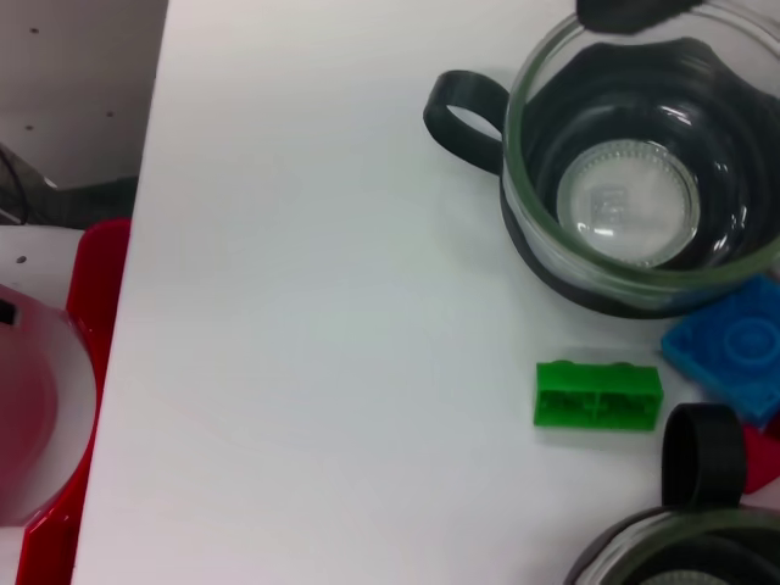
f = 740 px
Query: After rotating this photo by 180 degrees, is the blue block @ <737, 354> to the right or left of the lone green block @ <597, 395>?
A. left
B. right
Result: A
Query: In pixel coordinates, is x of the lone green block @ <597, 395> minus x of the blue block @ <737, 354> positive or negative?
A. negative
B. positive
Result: A
